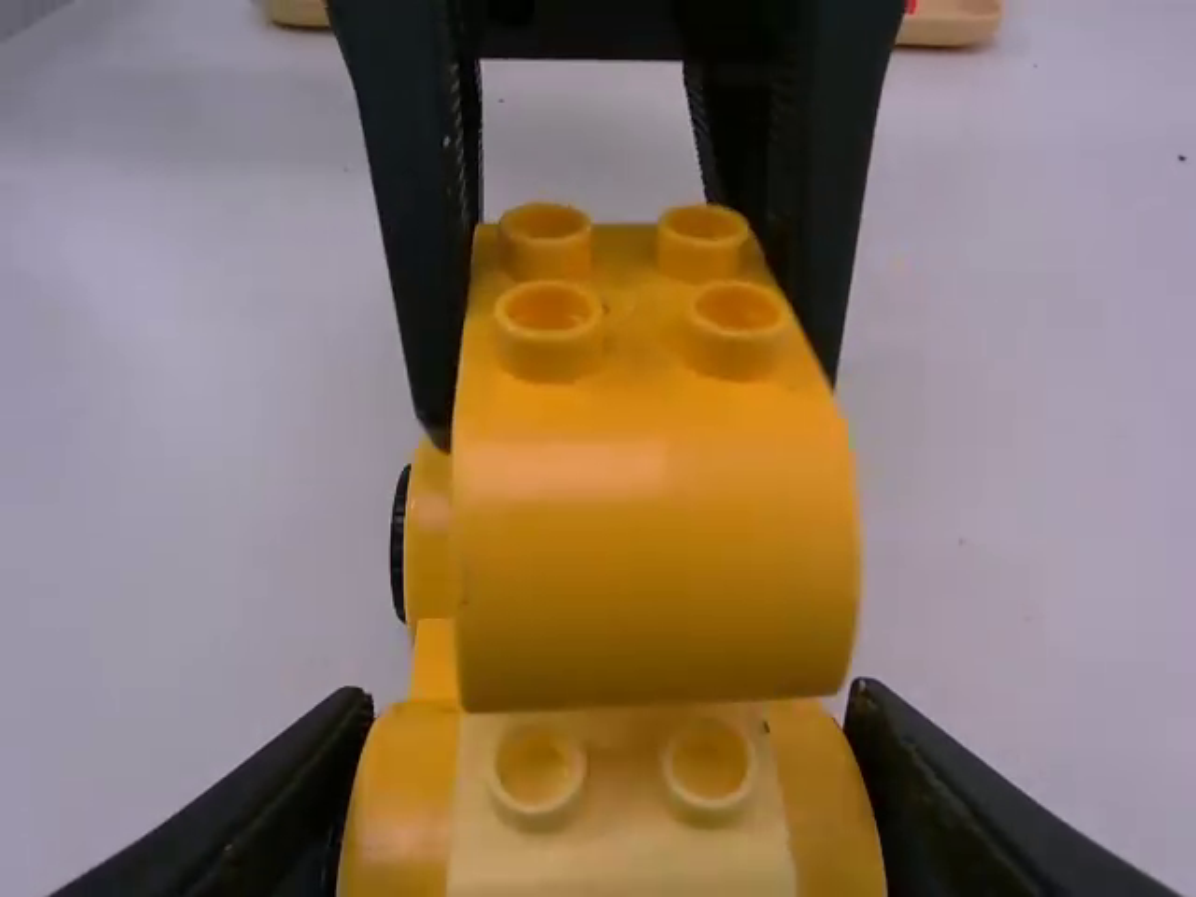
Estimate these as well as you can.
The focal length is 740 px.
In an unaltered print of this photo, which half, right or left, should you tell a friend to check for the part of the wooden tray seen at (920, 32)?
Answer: Right
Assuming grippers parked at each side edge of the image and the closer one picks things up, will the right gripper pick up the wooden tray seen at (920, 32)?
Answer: Yes
